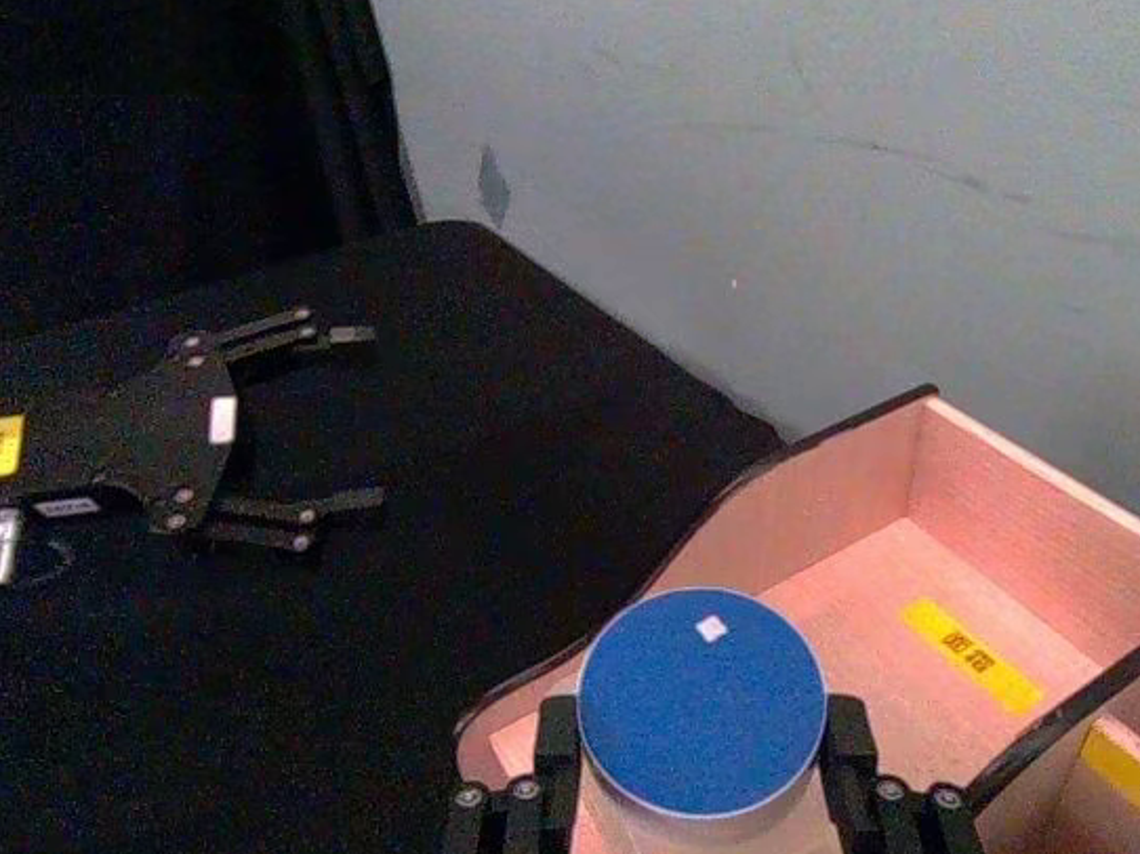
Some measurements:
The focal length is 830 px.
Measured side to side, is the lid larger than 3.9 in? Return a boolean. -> false
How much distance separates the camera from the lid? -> 6.0 in
